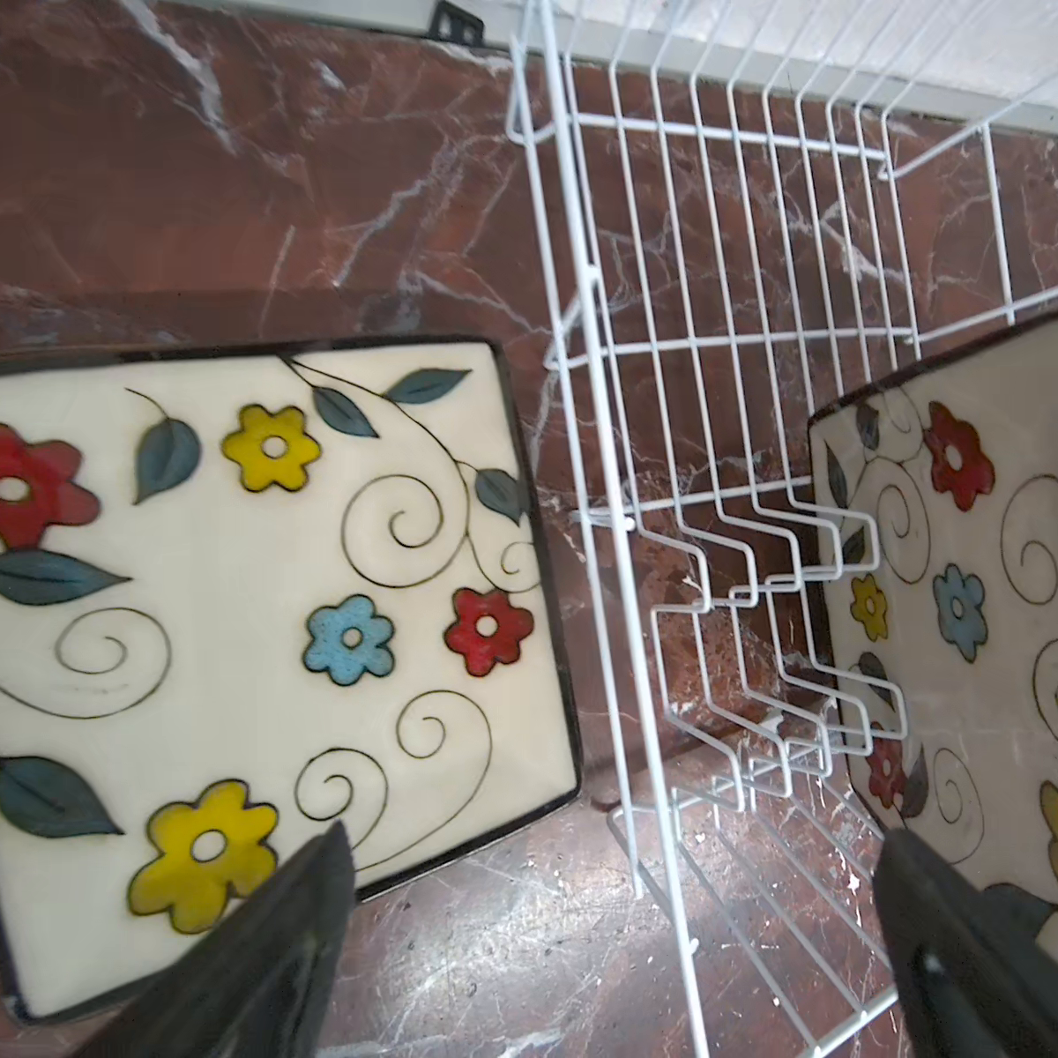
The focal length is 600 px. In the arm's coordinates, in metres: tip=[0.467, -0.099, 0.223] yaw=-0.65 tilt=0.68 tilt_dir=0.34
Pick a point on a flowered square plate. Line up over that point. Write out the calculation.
Flowered square plate: at (229, 560)
Going straight down, the gripper lands at: (430, 684)
Gap right in the image ≈ -0.079 m
Gap up in the image ≈ 0.051 m
Image right, in the arm's axes = (cos(yaw), sin(yaw)) = (cos(-0.65), sin(-0.65)) = (0.796, -0.605)
Image up, in the arm's axes = (-sin(yaw), cos(yaw)) = (0.605, 0.796)
Move = gap right × image right + gap up × image up = -0.079 × (0.796, -0.605) + 0.051 × (0.605, 0.796) = (-0.032, 0.088) m
Target = tip + move = (0.467, -0.099) + (-0.032, 0.088) = (0.435, -0.011) m
Length of the move = √((-0.032)² + 0.088²) = 0.094 m
Lined up already (within 0.02 m)? 0.094 ≥ 0.02, so no
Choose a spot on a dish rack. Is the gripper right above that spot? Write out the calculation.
Dish rack: at (711, 130)
Going straight down, the gripper lands at: (430, 684)
Gap right in the image ≈ 0.160 m
Gap up in the image ≈ 0.300 m
Image right, in the arm's axes = (cos(yaw), sin(yaw)) = (cos(-0.65), sin(-0.65)) = (0.796, -0.605)
Image up, in the arm's axes = (-sin(yaw), cos(yaw)) = (0.605, 0.796)
Move = gap right × image right + gap up × image up = 0.160 × (0.796, -0.605) + 0.300 × (0.605, 0.796) = (0.309, 0.142) m
Target = tip + move = (0.467, -0.099) + (0.309, 0.142) = (0.776, 0.043) m
Length of the move = √(0.309² + 0.142²) = 0.340 m
Lined up (within 0.02 m)? 0.340 ≥ 0.02, so no
